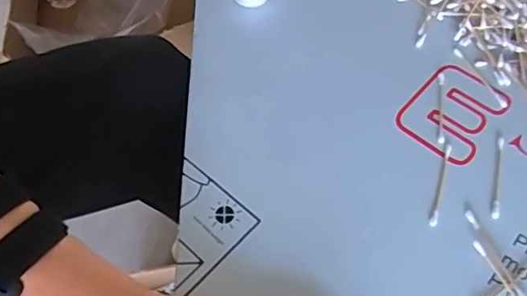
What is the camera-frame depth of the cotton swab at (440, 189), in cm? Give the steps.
Edges: (446, 141), (431, 227)
Physical size across the view ~ 6.8 cm
Size in the image = sqrt((446 - 431)**2 + (227 - 141)**2) = 87 px
Focal length ~ 520 px
Distance from the camera = focal length * physical size / size in the image = 520 * 6.8 / 87 = 40.6 cm
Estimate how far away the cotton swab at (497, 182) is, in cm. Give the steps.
Edges: (500, 134), (494, 220)
Physical size across the view ~ 6.6 cm
Size in the image = sqrt((500 - 494)**2 + (220 - 134)**2) = 86 px
Distance from the camera = focal length * physical size / size in the image = 520 * 6.6 / 86 = 39.9 cm
